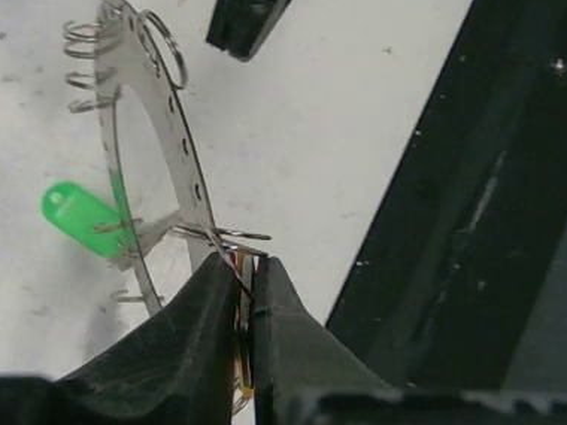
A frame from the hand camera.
Judging by depth only, is the green key at (81, 216) nearer to the viewer than point (484, 64)?
Answer:
yes
Taking 190 mm as the threshold, is point (396, 242) beyond it from the camera?
Answer:
yes
If I'm looking through this camera, how far away is point (455, 260)?
Answer:
406 mm
